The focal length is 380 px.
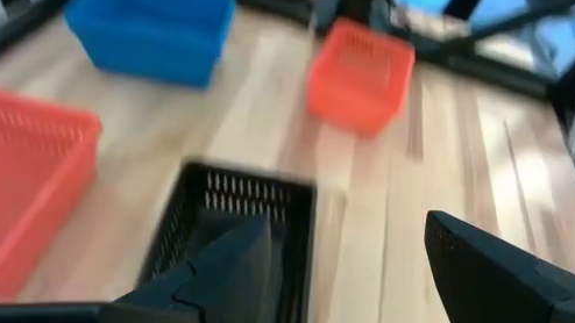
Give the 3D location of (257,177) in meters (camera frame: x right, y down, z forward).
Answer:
(-0.024, 0.013, 0.320)

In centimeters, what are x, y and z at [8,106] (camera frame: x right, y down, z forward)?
(-22.8, -4.5, 32.4)

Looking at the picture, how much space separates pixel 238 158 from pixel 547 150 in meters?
0.44

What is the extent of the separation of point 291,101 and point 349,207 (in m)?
0.16

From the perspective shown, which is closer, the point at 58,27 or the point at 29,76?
the point at 29,76

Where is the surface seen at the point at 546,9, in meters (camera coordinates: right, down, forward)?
(0.360, -0.211, 0.497)

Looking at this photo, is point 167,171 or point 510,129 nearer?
point 167,171

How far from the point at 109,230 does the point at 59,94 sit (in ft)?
0.58

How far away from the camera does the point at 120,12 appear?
484 mm

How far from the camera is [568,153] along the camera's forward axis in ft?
1.71

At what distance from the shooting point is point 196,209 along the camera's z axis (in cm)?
33.6

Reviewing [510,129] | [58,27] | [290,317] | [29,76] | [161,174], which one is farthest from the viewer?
[510,129]

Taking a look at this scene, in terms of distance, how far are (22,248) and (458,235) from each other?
0.929 feet

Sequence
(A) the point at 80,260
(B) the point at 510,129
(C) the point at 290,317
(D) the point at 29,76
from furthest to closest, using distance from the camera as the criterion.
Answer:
(B) the point at 510,129
(D) the point at 29,76
(A) the point at 80,260
(C) the point at 290,317

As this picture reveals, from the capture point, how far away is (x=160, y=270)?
10.67 inches

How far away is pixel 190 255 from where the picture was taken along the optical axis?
31.6cm

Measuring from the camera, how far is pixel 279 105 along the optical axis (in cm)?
46.6

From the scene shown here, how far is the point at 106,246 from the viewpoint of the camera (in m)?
0.32

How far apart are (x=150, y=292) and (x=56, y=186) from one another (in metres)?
0.26

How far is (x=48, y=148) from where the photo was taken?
0.34 metres

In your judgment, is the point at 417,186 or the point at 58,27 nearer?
the point at 417,186

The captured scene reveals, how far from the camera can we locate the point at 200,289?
0.210 ft

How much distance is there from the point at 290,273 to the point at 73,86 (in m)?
0.31
